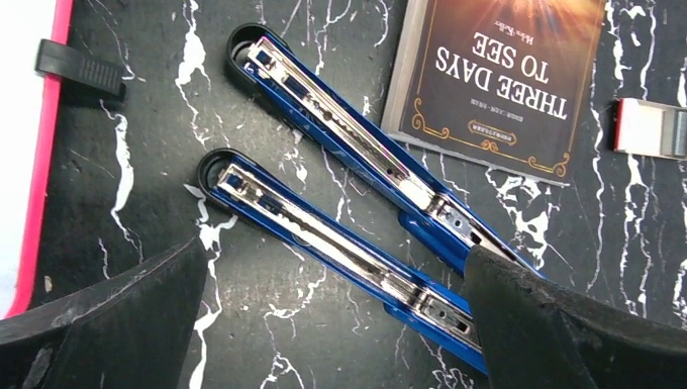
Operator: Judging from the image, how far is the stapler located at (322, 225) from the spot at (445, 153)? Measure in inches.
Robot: 3.7
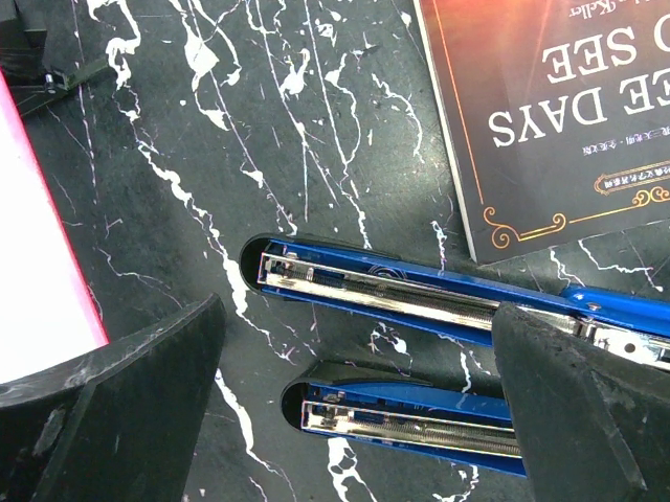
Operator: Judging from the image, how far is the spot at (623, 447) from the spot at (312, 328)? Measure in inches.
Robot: 6.3
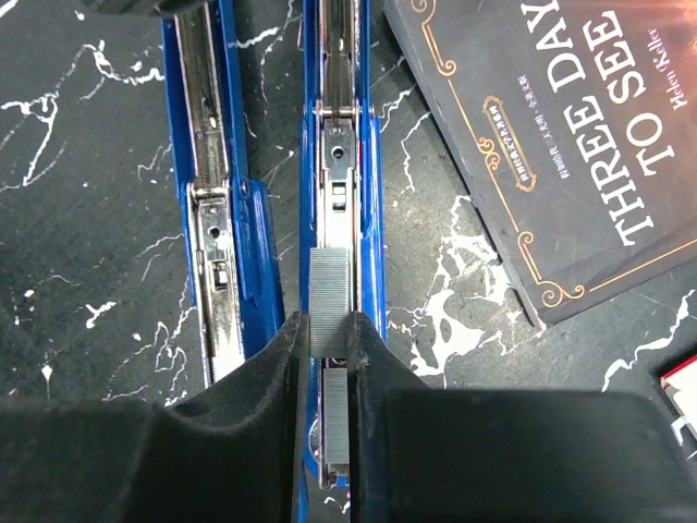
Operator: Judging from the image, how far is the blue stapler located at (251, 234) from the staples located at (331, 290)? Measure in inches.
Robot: 1.9
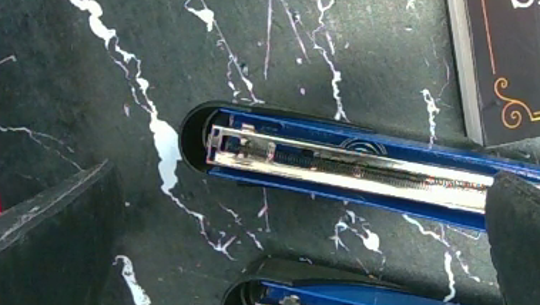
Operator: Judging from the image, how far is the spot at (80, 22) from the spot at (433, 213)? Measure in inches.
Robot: 5.8
